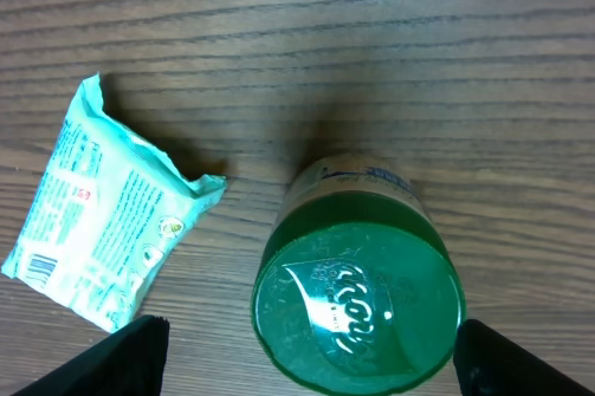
Nudging the barcode so it sits nearer the image's vertical centre line means moving it which way, left or right? Answer in JSON.
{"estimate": "right"}

To set a block down between the green-lidded jar and the barcode in the image, which side of the barcode should it go on, right or left? Answer in JSON.
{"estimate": "right"}

Which of the green-lidded jar or the barcode could a straight wire from the camera reach using the shorter length? Answer in JSON.
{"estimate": "the green-lidded jar"}

If the image is rotated 180 degrees, which side of the teal packet at (117, 205) does the green-lidded jar end up on: right or left? Answer in JSON.
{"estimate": "left"}

To place a caption next to the teal packet at (117, 205) inside the gap between the teal packet at (117, 205) and the gripper, should it sit to the right or left of the teal packet at (117, 205)? Answer in JSON.
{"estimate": "right"}

Towing the green-lidded jar and the barcode away from the lens together, is the green-lidded jar the trailing one? Answer in JSON.
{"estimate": "yes"}

